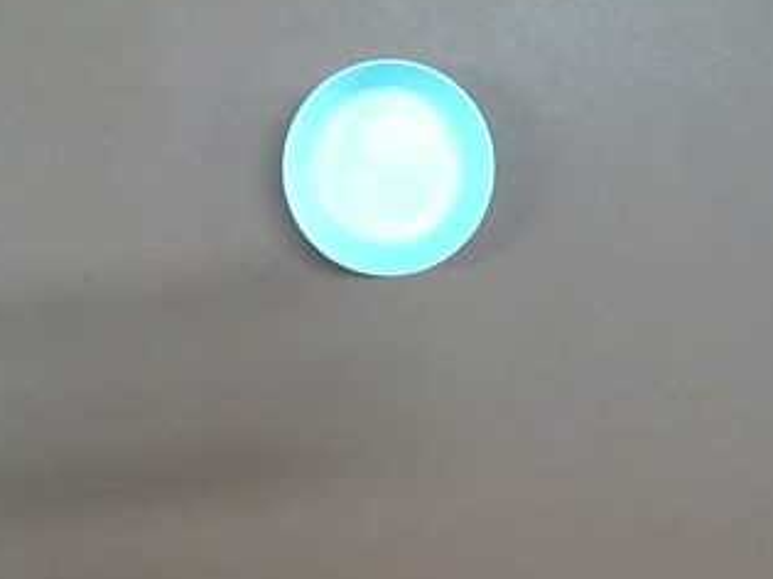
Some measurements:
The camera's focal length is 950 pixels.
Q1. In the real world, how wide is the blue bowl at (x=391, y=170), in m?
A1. 0.125 m

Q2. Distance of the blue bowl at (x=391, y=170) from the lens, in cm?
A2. 57.7 cm

